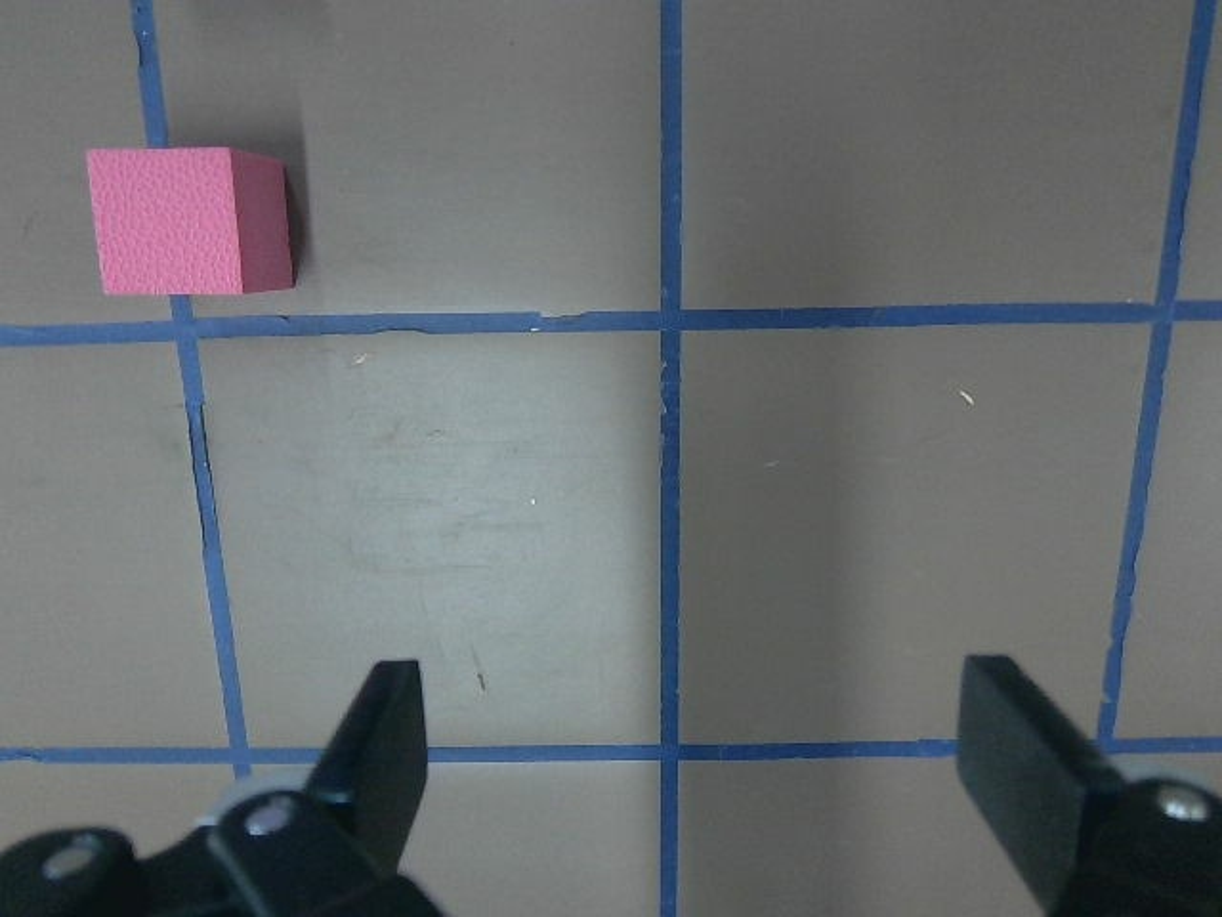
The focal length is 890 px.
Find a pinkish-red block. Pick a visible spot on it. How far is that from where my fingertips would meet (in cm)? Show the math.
Where the fingertips would meet: at (690, 672), depth: about 15.9 cm
Pinkish-red block: at (188, 220), depth: about 36.8 cm
Forward = object depth - fingertip depth = 36.8 - 15.9 = 20.9 cm
Right of the fingertips: about -19.3 cm
Down from the fingertips: about -13.6 cm
Distance = sqrt(forward^2 + right^2 + down^2) = sqrt(20.9^2 + (-19.3)^2 + (-13.6)^2) = 31.5 cm
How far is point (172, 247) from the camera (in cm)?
37.1
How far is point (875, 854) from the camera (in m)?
0.511
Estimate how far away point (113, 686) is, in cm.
48.9
